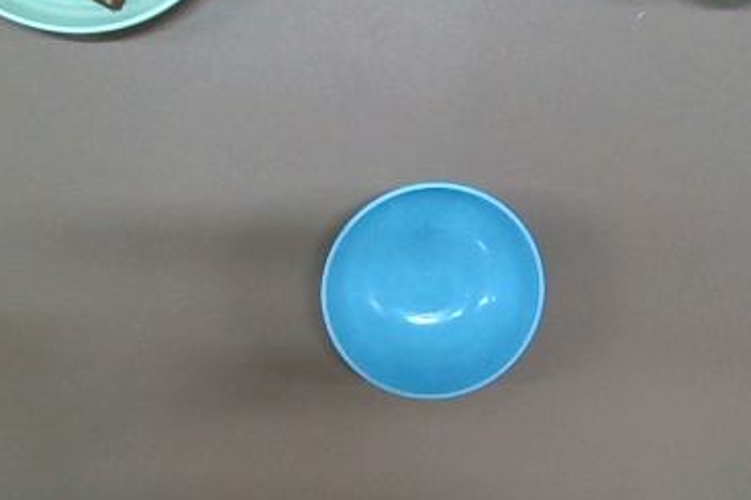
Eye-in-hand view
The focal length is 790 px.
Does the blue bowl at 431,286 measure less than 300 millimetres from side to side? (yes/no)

yes

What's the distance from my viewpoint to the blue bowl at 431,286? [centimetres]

52 centimetres

